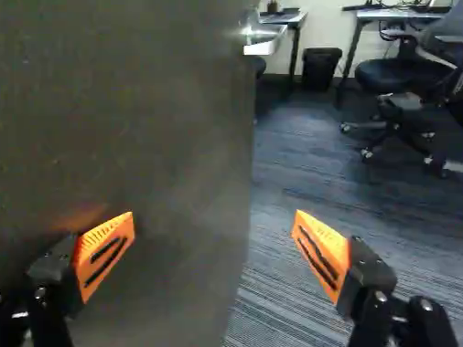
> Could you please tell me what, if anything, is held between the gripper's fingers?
Nothing is held between the gripper's fingers.
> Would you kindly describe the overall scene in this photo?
The photo looks into an office-like room with a striped blue-gray carpet, desks and dark seating. A large, dark, flat surface fills much of the left side. The fingers of a gripper reach in from the lower part of the view.
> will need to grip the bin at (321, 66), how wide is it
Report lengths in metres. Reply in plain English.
Somewhere near 0.32 m.
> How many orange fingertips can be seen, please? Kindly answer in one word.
Two
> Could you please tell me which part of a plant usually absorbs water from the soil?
The roots
